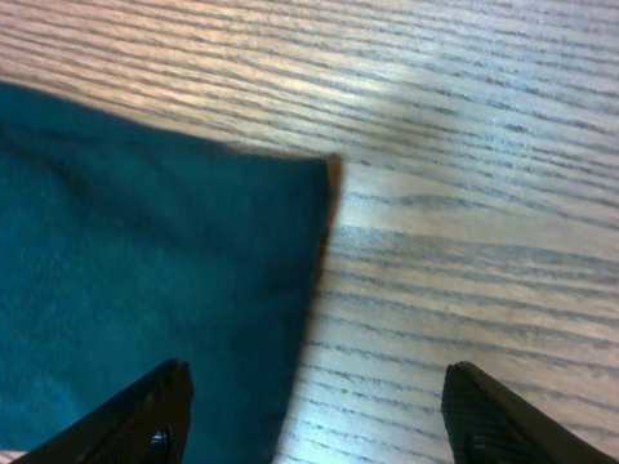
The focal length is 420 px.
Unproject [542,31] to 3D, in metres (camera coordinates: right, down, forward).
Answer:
(0.069, -0.060, 0.122)

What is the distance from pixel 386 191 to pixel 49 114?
5.21 inches

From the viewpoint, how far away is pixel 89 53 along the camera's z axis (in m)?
0.156

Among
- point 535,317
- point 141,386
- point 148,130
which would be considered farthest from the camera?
point 148,130

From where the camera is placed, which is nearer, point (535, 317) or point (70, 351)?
point (535, 317)

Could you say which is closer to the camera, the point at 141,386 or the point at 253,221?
the point at 141,386

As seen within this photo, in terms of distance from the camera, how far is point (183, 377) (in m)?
0.094

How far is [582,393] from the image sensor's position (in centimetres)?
13.4

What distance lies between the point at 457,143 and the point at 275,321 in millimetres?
86

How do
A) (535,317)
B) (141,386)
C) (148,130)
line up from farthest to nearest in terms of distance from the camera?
(148,130)
(535,317)
(141,386)

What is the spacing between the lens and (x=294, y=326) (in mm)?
151

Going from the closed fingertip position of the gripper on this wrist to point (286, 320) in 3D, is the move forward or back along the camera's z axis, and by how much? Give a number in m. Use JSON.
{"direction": "forward", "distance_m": 0.055}

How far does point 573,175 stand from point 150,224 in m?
0.141

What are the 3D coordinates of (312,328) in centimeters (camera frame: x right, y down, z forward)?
(0.1, 3.5, 15.2)

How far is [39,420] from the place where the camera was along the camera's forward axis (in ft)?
0.560

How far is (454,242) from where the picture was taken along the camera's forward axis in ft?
0.447

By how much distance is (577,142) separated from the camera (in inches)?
4.89

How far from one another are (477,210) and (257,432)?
11.3 cm

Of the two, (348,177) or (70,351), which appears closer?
(348,177)

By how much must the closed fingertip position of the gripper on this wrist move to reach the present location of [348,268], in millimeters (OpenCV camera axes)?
(12, -22, 51)

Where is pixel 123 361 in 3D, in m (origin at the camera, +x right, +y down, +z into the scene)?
(-0.071, 0.049, 0.160)

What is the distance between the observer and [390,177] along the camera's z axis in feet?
0.453

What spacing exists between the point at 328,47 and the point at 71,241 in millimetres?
116

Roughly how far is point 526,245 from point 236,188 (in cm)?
9.7

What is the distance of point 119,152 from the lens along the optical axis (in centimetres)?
15.4

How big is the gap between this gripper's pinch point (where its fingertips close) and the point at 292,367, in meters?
0.062

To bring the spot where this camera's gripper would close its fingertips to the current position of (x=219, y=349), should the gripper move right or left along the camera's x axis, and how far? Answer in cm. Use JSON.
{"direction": "left", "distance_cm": 3.4}
